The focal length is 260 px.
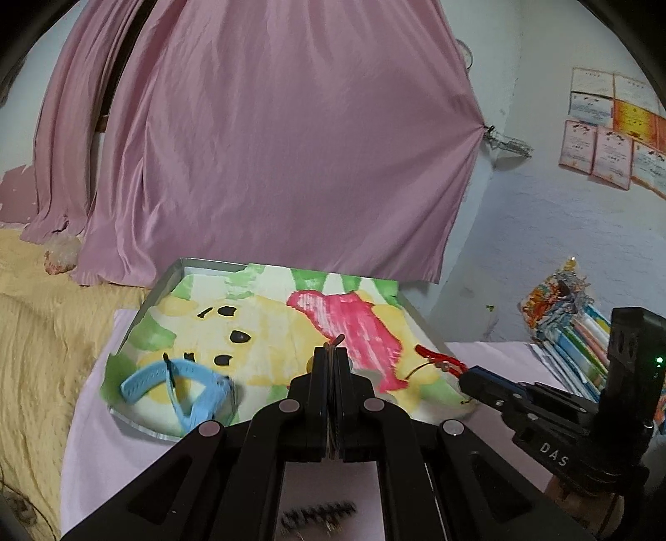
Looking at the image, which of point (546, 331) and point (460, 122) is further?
point (460, 122)

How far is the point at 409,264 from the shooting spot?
1182 mm

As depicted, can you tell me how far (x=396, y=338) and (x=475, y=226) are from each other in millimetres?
1245

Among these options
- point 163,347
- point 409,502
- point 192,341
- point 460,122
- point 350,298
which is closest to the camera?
point 409,502

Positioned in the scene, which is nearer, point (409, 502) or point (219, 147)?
point (409, 502)

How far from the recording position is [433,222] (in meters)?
1.097

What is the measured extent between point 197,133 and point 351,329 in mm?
806

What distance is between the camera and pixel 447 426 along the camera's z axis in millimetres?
63

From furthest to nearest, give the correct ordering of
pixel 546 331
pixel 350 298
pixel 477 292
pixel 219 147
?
pixel 477 292, pixel 546 331, pixel 219 147, pixel 350 298

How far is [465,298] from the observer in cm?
129.6

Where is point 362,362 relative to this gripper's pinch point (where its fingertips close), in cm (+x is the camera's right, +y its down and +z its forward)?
(3.8, 5.0, 15.8)

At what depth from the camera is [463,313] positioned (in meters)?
1.288

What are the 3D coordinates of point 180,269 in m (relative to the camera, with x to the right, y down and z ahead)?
(-0.201, -0.028, 0.303)

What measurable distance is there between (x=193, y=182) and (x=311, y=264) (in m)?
0.559

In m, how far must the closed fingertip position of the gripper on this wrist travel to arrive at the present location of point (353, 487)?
0.122

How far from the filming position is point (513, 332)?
97.0 centimetres

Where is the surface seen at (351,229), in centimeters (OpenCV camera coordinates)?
(8.9, -24.6, 101.4)

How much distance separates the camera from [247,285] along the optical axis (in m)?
0.334

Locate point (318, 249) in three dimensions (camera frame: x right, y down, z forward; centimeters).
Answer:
(-4.5, -16.4, 101.6)

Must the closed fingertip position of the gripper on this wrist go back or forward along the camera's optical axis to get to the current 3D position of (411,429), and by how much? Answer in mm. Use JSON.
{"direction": "back", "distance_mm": 68}

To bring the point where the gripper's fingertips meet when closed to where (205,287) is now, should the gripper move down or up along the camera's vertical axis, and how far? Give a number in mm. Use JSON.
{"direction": "up", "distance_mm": 38}

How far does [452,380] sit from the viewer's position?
0.909 feet

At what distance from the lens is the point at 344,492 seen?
0.149 meters

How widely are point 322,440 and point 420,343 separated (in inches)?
12.28

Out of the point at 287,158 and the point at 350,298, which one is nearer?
the point at 350,298

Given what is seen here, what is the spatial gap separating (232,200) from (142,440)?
2.715 feet

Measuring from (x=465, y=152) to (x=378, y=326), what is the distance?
106.3 centimetres
